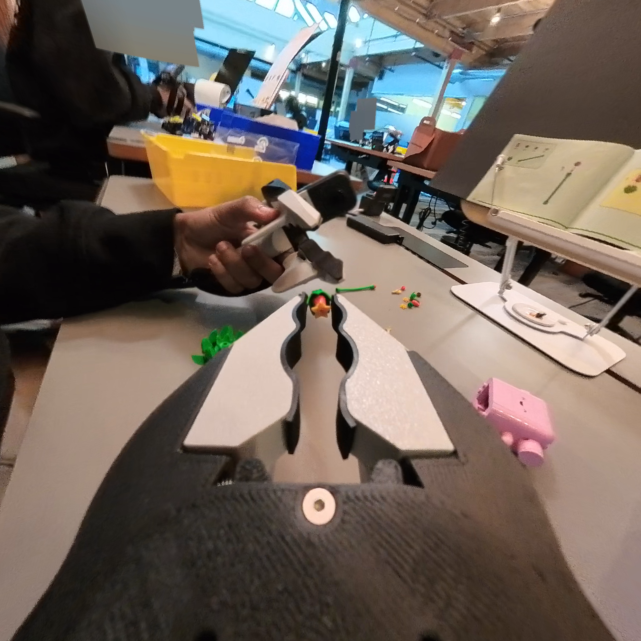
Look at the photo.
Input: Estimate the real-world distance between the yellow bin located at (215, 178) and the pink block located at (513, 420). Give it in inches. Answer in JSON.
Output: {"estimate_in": 24.6}
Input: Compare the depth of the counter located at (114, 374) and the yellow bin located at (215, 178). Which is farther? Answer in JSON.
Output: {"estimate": "yellow bin"}
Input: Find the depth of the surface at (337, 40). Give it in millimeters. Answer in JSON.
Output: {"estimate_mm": 1366}
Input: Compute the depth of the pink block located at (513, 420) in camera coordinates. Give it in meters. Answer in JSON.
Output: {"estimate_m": 0.210}
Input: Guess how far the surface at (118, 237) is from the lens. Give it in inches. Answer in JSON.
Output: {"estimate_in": 9.8}
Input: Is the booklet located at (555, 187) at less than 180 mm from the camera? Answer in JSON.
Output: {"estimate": false}
